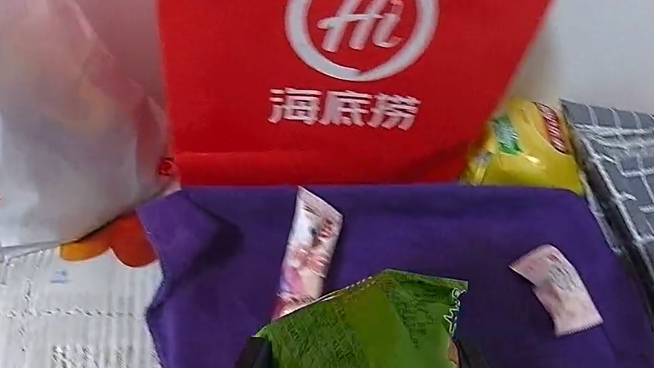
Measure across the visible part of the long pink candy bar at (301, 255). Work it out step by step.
Physical size ≈ 3.0 cm
Opposite edges: (285, 252), (331, 262)
Size in the image = √((331 − 285)² + (262 − 252)²) = 47 px
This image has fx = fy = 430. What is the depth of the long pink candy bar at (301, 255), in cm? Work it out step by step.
Depth = focal length × physical size ÷ size in the image = 430 × 3.0 ÷ 47 = 27.4 cm
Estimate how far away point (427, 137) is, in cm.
30.0
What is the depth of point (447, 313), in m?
0.110
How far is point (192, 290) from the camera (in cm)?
23.1
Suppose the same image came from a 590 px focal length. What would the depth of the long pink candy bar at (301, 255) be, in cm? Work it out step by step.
Depth = focal length × physical size ÷ size in the image = 590 × 3.0 ÷ 47 = 37.7 cm
